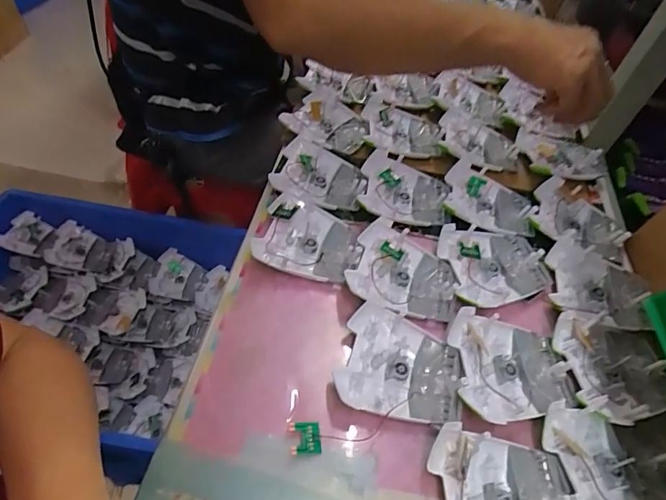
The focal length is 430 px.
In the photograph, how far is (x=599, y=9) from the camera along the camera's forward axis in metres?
0.768

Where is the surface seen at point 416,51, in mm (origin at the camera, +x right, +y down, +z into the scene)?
(80, -191, 413)

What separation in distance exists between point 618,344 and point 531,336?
0.091 metres

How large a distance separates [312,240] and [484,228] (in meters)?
0.191

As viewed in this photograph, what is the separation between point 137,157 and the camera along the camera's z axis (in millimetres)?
839

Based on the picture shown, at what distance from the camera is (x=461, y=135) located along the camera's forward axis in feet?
1.851

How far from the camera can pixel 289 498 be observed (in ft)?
1.033

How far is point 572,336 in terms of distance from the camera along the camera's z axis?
397 mm

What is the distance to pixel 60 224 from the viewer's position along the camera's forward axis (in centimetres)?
87.7

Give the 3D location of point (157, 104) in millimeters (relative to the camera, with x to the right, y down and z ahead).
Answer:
(-298, -247, 727)

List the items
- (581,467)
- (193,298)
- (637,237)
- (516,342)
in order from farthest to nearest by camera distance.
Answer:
(193,298) > (637,237) > (516,342) > (581,467)

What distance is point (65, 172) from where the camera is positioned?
1.584m

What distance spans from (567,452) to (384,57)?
372 mm

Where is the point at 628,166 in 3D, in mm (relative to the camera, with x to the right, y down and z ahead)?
(413, -117, 597)

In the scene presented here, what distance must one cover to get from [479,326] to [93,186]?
5.189ft

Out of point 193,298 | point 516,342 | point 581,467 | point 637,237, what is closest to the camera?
point 581,467

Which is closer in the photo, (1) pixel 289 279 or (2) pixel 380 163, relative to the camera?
(1) pixel 289 279

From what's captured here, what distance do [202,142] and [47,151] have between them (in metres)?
1.225

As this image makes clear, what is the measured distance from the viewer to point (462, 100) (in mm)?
611

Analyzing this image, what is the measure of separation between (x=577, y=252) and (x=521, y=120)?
228 millimetres

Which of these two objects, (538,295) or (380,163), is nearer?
(538,295)

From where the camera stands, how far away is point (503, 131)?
0.591 metres
